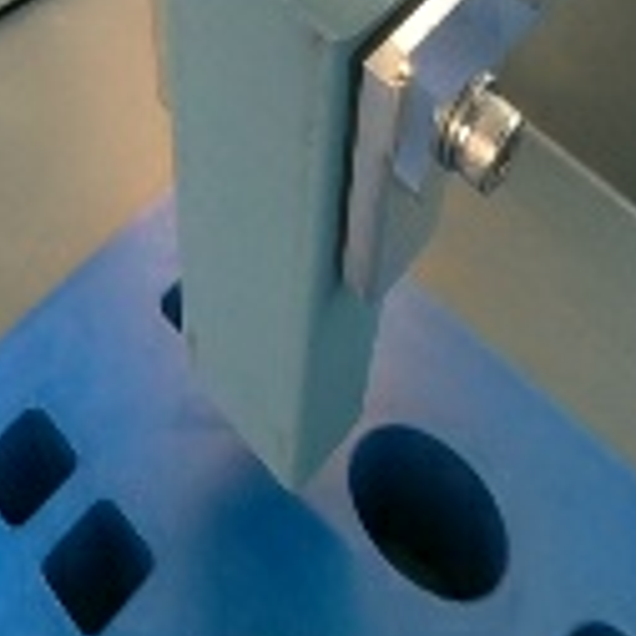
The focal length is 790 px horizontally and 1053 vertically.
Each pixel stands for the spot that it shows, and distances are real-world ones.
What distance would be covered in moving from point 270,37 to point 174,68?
0.091ft

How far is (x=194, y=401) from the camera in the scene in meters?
0.223

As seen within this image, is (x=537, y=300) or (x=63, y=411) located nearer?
(x=63, y=411)

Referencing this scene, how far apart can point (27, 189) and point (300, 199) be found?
241mm

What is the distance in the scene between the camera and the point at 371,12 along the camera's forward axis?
10.8 centimetres

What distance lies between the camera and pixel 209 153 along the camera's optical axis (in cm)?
13.9

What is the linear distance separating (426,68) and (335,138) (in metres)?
0.017

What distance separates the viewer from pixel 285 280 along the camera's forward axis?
14.0 centimetres

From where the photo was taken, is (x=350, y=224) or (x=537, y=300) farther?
(x=537, y=300)

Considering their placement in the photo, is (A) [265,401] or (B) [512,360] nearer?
(A) [265,401]

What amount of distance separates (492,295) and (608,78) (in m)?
0.084

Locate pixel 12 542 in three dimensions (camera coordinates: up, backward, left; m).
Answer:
(-0.044, -0.200, 0.080)

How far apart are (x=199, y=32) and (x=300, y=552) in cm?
11.1

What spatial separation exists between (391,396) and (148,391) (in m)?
0.069

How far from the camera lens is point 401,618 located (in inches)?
7.65

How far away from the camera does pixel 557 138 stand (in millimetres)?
349

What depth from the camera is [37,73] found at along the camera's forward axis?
36.9cm

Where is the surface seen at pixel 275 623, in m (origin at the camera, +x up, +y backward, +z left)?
(-0.056, -0.193, 0.011)

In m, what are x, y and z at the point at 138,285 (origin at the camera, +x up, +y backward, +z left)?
(0.008, -0.243, 0.056)

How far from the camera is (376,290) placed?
0.435 ft

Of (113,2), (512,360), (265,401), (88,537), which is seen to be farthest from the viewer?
(113,2)

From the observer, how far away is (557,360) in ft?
0.971

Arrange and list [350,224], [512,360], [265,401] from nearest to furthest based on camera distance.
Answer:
[350,224]
[265,401]
[512,360]
